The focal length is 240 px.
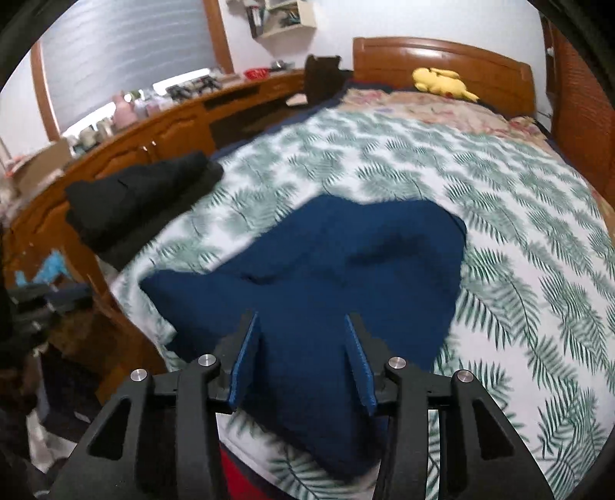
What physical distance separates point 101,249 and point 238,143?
0.646 meters

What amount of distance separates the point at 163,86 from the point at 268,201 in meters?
1.576

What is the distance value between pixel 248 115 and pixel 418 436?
1.776m

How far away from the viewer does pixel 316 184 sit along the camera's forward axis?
1.571ft

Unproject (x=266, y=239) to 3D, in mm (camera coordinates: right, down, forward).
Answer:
(-43, -19, 293)

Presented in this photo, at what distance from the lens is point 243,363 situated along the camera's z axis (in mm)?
81

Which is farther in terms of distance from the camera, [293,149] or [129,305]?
[293,149]

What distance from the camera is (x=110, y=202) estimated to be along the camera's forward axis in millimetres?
348

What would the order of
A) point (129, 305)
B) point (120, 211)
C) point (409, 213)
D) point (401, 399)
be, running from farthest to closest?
1. point (120, 211)
2. point (129, 305)
3. point (409, 213)
4. point (401, 399)

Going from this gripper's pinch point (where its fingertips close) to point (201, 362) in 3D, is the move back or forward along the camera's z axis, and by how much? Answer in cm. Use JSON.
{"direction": "back", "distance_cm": 5.7}

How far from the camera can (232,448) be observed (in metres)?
0.158

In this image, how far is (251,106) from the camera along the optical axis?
1355 mm

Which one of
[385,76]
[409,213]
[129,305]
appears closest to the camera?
[409,213]

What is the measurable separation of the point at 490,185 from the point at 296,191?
1.519 feet

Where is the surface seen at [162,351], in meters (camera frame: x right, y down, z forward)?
(-0.178, 0.124, 0.248)

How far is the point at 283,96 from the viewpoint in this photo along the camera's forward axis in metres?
1.549

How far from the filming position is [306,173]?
51.2 cm

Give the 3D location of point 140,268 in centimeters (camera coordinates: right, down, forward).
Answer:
(-29.2, 2.5, 36.1)

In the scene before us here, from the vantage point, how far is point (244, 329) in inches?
3.89

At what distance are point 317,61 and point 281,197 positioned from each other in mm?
1150

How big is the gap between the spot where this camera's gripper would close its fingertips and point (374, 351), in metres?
0.054

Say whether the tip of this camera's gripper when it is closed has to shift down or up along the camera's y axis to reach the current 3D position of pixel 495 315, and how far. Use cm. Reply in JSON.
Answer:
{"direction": "down", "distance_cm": 3.8}

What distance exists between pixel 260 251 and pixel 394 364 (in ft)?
0.729

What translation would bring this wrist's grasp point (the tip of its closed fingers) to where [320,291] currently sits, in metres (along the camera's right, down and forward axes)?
(0.017, -0.004, 0.081)

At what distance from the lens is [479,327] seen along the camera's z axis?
0.207 meters

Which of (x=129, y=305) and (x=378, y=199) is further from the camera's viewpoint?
(x=378, y=199)

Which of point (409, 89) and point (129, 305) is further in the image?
point (409, 89)
